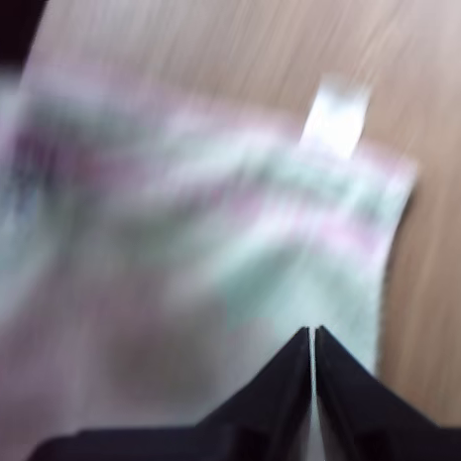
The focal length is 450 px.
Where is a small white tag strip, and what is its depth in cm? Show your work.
Pixel: (333, 128)
Edge pixels: (311, 108), (363, 126)
Span in pixels = sqrt((363 - 311)^2 + (126 - 108)^2) = 55 px
Physical span ≈ 3.1 cm
Distance from the camera = focal length * physical span / span in pixels = 450 * 3.1 / 55 = 25.4 cm
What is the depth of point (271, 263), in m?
0.207
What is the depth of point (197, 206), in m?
0.215
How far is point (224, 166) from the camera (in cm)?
22.8
